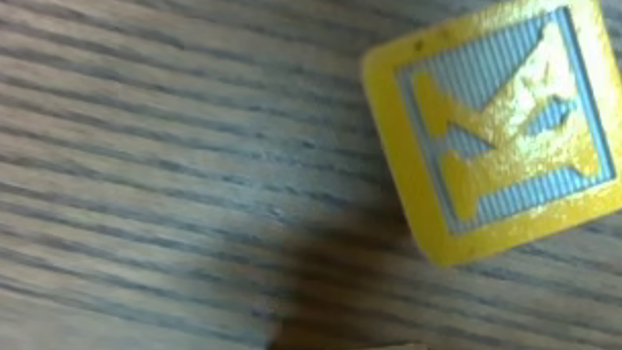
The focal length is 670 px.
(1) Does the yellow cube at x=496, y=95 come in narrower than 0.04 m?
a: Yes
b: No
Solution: a
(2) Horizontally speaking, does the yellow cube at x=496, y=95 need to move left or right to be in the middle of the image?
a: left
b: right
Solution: a
